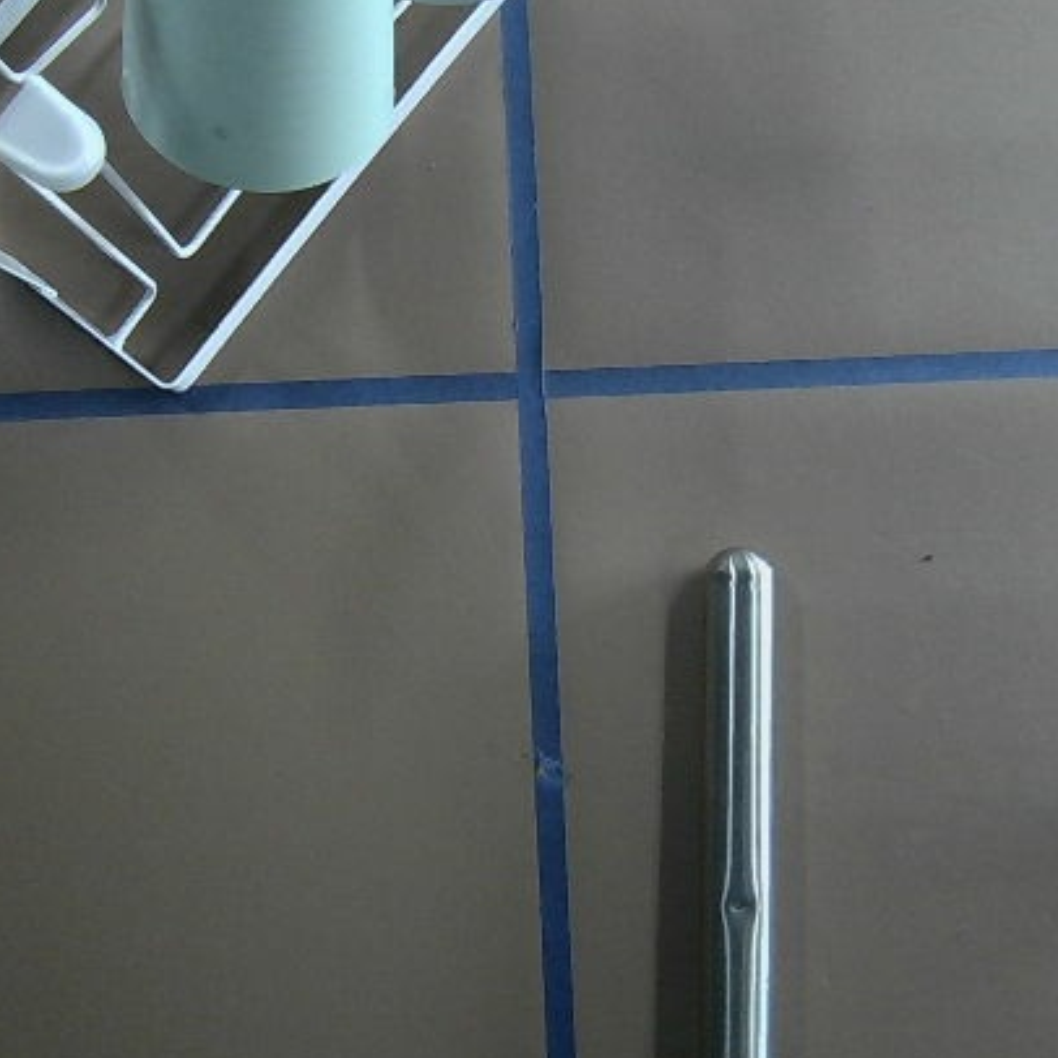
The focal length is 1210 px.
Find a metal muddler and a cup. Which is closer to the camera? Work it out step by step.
Metal muddler: at (736, 1043), depth ≈ 40.0 cm
Cup: at (261, 87), depth ≈ 30.2 cm
Comparison: 30.2 < 40.0
Closer: cup
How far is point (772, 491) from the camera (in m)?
0.424
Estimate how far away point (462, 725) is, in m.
0.419
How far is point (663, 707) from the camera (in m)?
0.420
